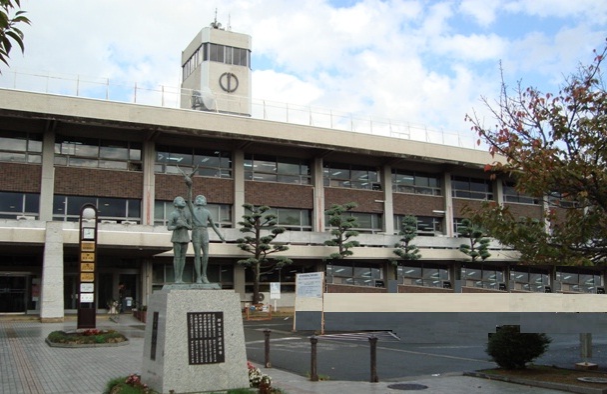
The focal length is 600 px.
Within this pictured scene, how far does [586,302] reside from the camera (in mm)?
23109

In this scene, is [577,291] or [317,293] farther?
[577,291]

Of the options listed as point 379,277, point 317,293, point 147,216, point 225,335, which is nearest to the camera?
point 225,335

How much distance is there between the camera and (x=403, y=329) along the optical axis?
23359mm

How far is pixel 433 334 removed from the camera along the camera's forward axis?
22250 mm

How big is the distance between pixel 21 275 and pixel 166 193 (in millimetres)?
8941

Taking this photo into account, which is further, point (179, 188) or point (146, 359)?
point (179, 188)

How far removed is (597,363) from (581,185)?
684 centimetres

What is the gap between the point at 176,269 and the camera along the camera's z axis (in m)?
11.8

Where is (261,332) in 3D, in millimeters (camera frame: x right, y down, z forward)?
(-1764, 5625, 24891)

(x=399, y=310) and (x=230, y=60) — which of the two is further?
(x=230, y=60)

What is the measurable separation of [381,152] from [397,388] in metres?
29.4

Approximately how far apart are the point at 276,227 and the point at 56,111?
13501 mm

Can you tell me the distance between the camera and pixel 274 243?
1391 inches

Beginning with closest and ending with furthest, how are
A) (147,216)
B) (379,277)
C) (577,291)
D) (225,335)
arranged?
(225,335)
(147,216)
(379,277)
(577,291)

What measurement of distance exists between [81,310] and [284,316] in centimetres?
1457

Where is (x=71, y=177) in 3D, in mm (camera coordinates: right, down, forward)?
(-12894, -1081, 33250)

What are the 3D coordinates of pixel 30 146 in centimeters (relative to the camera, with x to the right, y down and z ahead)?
(-1502, -277, 3294)

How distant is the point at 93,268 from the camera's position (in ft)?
75.2

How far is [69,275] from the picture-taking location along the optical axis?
33281mm

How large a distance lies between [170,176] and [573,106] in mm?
27824

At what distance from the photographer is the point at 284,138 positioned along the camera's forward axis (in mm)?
37062

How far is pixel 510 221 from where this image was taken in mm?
11820
